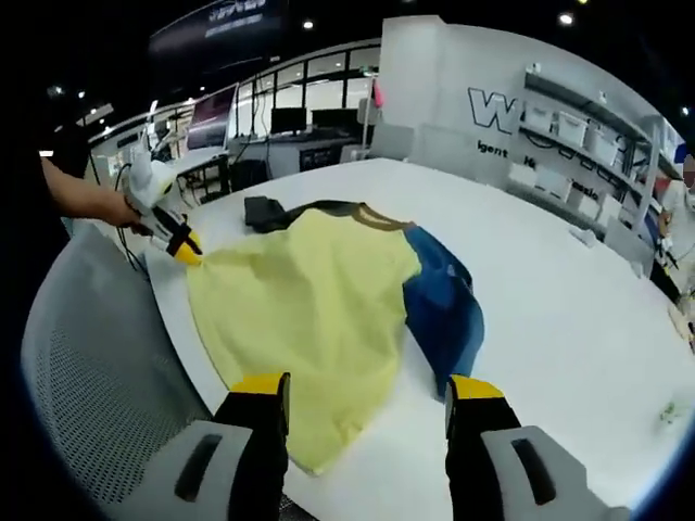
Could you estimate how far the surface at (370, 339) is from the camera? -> 22.5cm
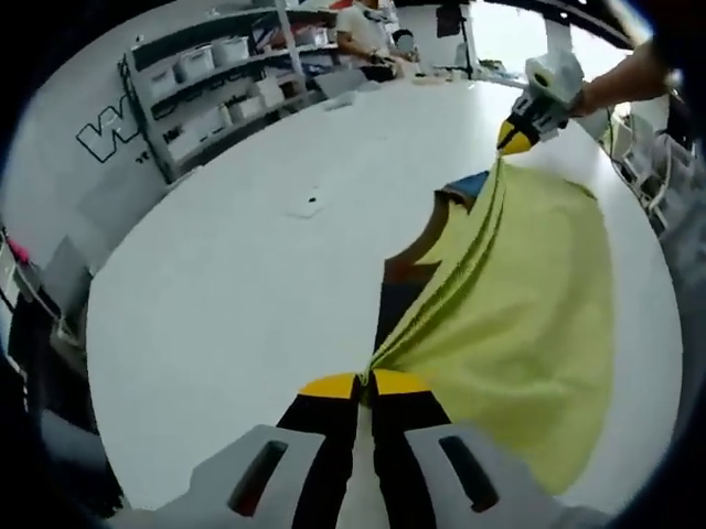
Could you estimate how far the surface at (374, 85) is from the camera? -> 99.0cm
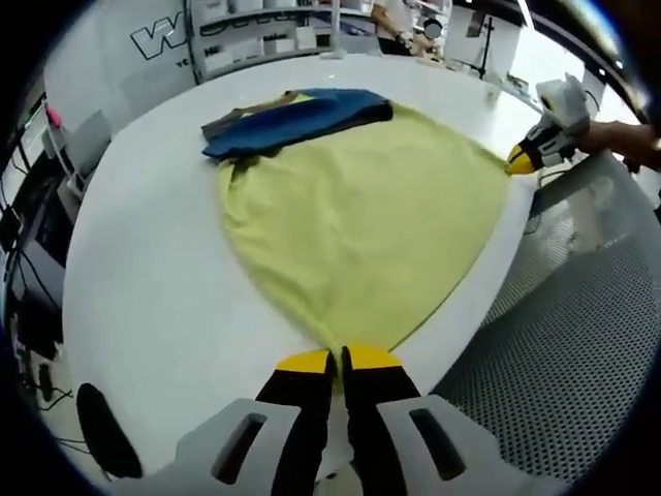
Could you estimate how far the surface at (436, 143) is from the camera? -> 26.0cm
